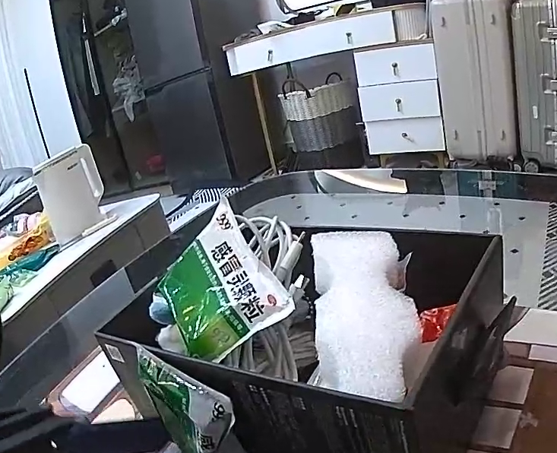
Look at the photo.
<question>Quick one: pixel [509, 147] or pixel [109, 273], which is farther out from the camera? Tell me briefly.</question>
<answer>Pixel [509, 147], by depth.</answer>
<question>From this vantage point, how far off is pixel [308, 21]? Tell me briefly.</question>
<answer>About 6.6 ft from the camera.</answer>
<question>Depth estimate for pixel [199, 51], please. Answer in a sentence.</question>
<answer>It's about 7.3 ft away.</answer>
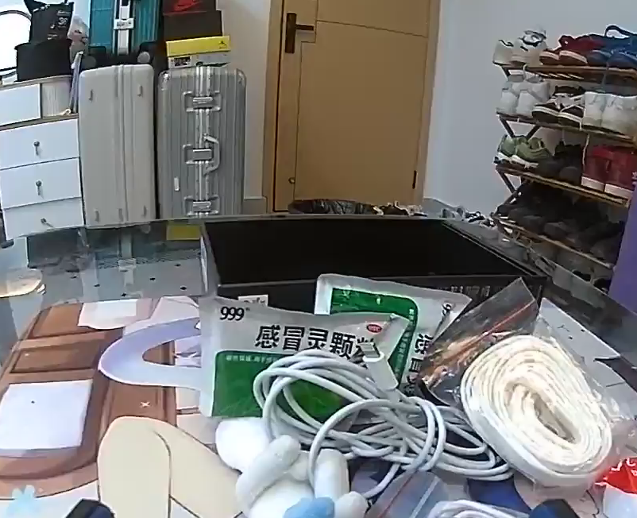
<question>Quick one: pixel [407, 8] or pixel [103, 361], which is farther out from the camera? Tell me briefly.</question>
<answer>Pixel [407, 8], by depth.</answer>
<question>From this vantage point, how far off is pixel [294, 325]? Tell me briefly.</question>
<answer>About 0.6 ft from the camera.</answer>
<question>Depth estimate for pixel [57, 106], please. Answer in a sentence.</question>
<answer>It's about 5.4 ft away.</answer>
